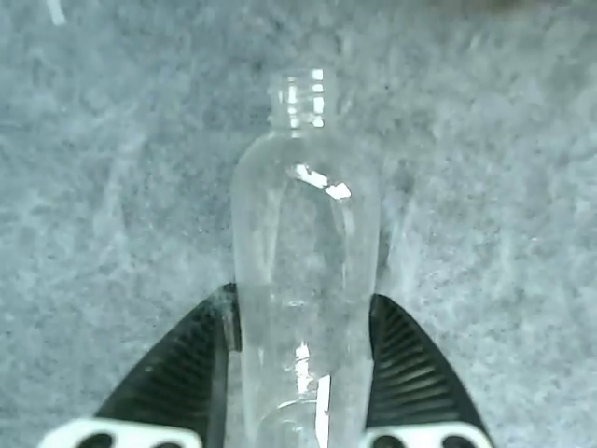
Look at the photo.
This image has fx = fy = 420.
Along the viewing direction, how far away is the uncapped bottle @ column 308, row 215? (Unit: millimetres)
124 mm

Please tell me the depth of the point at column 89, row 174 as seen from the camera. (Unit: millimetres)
130 mm

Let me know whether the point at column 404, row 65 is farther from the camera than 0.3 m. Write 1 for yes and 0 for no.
0

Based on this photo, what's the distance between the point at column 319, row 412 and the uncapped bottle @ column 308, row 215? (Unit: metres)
0.069 m

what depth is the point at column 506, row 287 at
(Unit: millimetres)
139 mm

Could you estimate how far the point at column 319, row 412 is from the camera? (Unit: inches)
5.7 in

